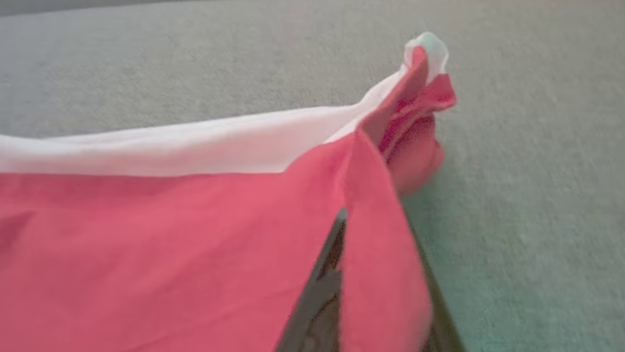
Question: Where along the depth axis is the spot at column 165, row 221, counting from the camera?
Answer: Close to 183 millimetres.

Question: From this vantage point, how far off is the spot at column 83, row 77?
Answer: The camera is 265 millimetres from the spot at column 83, row 77.

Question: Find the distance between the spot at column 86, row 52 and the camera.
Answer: It's 286 millimetres away.

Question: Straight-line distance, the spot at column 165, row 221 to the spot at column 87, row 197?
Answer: They're about 42 millimetres apart.

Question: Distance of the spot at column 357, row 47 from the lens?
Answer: Its depth is about 254 millimetres.

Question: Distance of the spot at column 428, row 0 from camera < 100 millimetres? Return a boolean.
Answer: False

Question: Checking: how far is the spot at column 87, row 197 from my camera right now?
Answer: That's 198 millimetres.

